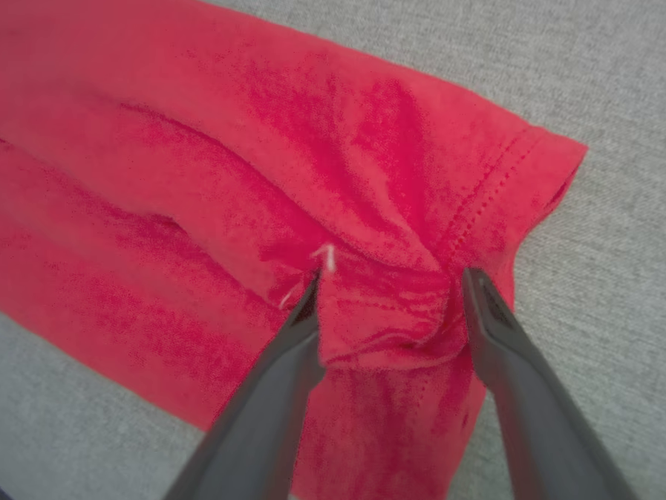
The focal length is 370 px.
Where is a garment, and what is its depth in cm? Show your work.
Location: (175, 155)
Endpoints: (120, 383), (266, 22)
Size in the image = √((266 − 120)² + (383 − 22)²) = 389 px
True size ≈ 13.9 cm
Depth = focal length × true size / size in the image = 370 × 13.9 / 389 = 13.2 cm
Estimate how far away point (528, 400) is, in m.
0.068
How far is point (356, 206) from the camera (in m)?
0.112
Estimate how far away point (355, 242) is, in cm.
10.8
